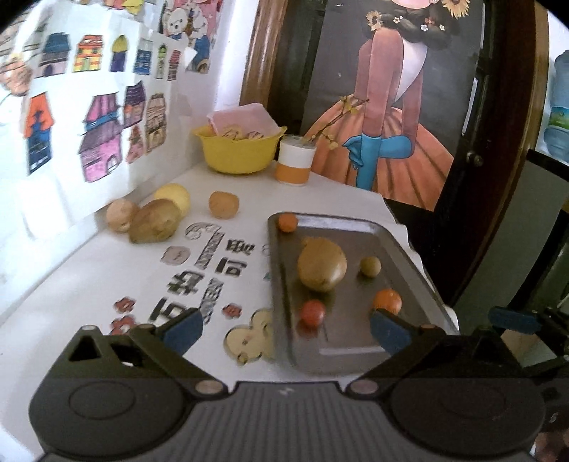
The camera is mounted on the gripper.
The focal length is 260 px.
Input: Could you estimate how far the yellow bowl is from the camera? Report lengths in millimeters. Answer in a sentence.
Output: It's 524 millimetres away.
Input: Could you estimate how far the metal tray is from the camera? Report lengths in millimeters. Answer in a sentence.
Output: It's 240 millimetres away.
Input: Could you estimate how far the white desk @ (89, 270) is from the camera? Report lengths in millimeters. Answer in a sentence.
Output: It's 240 millimetres away.
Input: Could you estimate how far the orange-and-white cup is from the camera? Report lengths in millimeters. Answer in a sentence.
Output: It's 561 millimetres away.
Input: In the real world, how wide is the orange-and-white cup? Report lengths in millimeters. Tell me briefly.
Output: Something like 75 millimetres.
